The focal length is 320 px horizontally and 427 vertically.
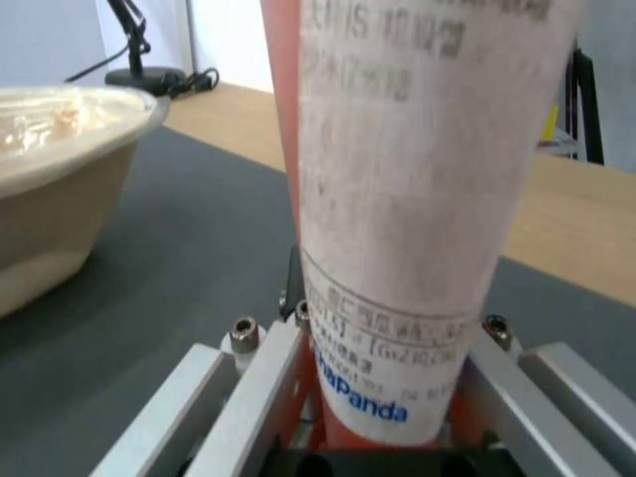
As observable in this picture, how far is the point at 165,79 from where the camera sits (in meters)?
0.600

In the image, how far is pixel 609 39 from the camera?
176.9 centimetres

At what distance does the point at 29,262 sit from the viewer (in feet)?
0.492

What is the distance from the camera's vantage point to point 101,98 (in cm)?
21.6

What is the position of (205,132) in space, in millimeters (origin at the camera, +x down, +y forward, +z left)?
(-106, 439, 154)

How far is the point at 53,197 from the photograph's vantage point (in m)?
0.146

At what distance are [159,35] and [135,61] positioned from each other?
0.725 feet

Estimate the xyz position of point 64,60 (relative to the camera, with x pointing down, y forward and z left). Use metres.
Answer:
(-0.379, 0.920, 0.729)

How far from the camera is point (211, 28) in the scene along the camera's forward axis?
27.08 inches

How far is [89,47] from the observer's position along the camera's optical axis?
958 mm

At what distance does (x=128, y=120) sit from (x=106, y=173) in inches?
0.97

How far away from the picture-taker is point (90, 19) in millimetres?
945

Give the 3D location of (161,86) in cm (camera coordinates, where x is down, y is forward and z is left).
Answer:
(-20.8, 59.3, 29.0)

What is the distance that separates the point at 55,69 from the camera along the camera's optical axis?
909 millimetres
